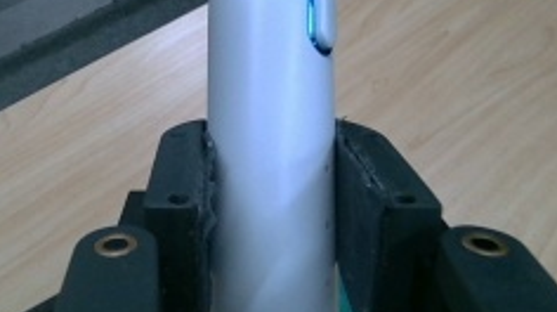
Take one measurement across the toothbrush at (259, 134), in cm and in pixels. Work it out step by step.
Real size: about 2.3 cm
Opposite edges: (211, 134), (333, 134)
Size in pixels = 333 - 211 = 122 px
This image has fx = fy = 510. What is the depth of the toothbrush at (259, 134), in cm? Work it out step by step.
Distance = focal length * real size / size in pixels = 510 * 2.3 / 122 = 9.6 cm
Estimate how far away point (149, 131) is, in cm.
39.1
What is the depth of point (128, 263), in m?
0.066
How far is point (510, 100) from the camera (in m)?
0.403
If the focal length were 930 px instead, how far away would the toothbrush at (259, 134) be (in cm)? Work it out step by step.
Distance = focal length * real size / size in pixels = 930 * 2.3 / 122 = 17.5 cm
